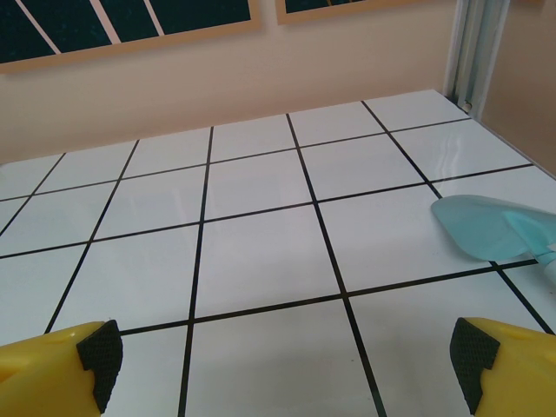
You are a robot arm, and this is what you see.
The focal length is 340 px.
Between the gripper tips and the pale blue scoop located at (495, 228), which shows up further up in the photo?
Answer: The pale blue scoop located at (495, 228) is further up in the photo.
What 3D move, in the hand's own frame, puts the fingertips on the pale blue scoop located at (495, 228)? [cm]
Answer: Using the gripper's own axes, the move from the fingertips to the pale blue scoop located at (495, 228) is 13.7 centimeters to the right, 3.4 centimeters down and 12.3 centimeters forward.
